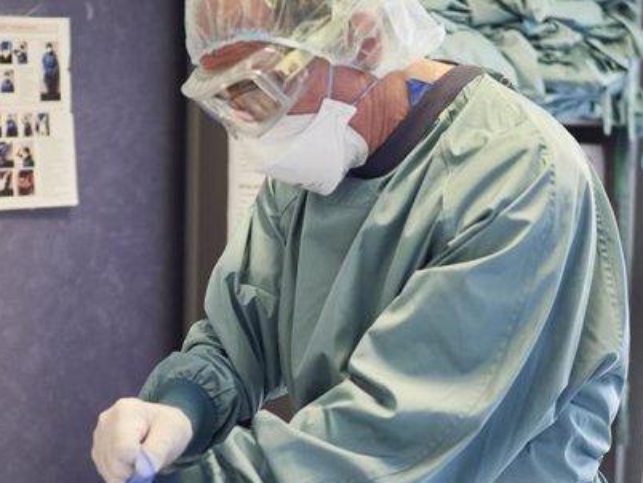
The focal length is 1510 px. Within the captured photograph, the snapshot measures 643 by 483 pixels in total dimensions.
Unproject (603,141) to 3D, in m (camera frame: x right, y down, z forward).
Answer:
(0.60, -0.21, 3.26)

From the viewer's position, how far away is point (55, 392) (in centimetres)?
275

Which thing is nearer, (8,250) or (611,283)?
(611,283)

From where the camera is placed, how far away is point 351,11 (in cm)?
162

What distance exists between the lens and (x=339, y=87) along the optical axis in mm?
1664

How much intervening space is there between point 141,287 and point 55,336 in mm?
211

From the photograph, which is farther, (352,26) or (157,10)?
(157,10)

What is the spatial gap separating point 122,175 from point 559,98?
86 centimetres

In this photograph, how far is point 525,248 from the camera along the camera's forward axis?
1.53 meters

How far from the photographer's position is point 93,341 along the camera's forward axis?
9.18 feet

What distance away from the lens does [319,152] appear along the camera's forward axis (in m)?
1.67

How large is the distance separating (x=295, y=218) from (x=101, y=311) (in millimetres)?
1055

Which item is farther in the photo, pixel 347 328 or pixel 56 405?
pixel 56 405

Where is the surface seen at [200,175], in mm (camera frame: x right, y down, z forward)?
(-229, -126, 2864)

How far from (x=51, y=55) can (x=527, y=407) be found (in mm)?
1398

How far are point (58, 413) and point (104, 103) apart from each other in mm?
578

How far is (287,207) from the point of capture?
73.7 inches

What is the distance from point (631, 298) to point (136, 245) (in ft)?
3.59

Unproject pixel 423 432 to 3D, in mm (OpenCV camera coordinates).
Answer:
(101, 189, 1494)

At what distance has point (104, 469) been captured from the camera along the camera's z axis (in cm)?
155

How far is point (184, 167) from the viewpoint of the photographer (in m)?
2.90
